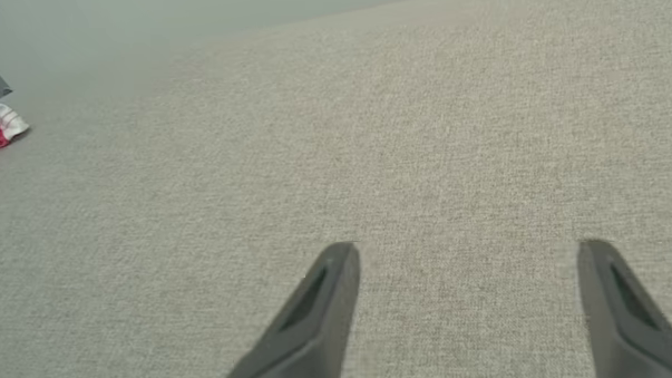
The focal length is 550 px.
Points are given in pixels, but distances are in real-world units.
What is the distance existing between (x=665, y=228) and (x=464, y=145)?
107mm

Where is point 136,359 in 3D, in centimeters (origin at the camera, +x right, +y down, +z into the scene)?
(-8.6, 7.5, 25.8)

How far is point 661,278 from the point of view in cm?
18.0

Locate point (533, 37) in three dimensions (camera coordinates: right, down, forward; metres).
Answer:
(0.123, -0.095, 0.333)

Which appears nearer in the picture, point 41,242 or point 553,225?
point 553,225

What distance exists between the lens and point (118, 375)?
0.842ft

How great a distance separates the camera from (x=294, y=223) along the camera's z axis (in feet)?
0.912

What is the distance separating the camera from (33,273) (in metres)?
0.336

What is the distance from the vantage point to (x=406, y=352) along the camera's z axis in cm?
20.3

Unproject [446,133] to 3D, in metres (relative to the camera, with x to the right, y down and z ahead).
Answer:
(0.058, -0.029, 0.285)

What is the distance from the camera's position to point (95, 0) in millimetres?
955

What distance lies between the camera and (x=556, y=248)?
0.680 ft

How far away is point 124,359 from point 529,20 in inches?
11.92

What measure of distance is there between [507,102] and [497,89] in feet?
0.048

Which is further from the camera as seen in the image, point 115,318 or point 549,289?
point 115,318

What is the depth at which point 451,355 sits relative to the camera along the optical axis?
195mm

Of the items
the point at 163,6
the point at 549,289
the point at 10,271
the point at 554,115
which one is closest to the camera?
the point at 549,289

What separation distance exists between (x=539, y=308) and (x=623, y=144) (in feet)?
0.308

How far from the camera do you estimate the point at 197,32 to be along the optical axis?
0.933 meters

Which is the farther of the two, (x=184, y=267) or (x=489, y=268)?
(x=184, y=267)

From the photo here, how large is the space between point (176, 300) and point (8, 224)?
0.178m

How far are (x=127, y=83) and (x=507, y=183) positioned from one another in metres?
0.384

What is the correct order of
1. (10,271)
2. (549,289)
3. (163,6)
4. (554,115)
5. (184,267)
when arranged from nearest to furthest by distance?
(549,289), (554,115), (184,267), (10,271), (163,6)
